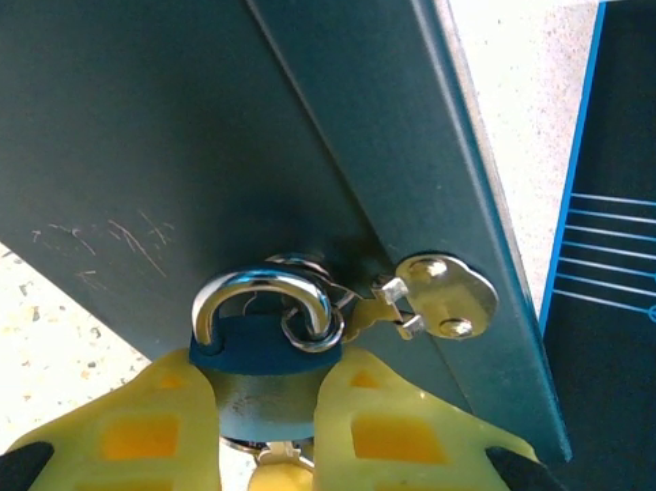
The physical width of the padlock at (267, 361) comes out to 24 mm.
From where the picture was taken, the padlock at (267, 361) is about 83 mm away.
